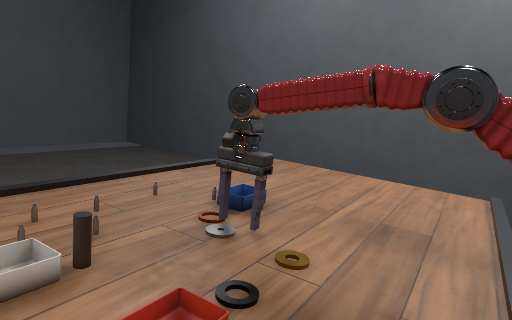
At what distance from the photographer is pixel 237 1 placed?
5854mm

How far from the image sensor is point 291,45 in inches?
212.53

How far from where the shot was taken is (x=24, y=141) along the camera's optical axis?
19.620 feet

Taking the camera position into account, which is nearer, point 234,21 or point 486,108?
point 486,108

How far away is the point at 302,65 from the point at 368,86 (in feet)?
16.137

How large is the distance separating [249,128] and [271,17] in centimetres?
528.2

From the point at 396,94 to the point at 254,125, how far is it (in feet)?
0.969

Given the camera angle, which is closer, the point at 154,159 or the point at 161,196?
the point at 161,196

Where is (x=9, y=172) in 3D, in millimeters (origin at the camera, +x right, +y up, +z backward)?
(-3069, -156, -4323)

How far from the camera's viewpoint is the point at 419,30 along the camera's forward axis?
443.3 centimetres

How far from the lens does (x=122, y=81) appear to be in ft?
24.243

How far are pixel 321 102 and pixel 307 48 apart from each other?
192.93 inches

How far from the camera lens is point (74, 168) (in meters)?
4.855

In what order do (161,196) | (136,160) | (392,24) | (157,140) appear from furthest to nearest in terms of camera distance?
(157,140) > (136,160) > (392,24) > (161,196)

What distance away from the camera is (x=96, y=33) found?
6725 millimetres

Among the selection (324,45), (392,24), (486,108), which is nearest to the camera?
(486,108)

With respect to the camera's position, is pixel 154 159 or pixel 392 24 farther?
pixel 154 159

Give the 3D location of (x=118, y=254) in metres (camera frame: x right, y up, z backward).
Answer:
(-0.251, -0.173, -0.634)

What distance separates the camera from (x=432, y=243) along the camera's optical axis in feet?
2.795

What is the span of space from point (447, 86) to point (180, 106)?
6.528 m

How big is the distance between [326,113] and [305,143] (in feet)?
1.862

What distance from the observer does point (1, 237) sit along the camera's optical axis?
25.76 inches

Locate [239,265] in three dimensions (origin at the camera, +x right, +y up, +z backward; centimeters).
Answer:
(-3.0, -19.4, -63.9)
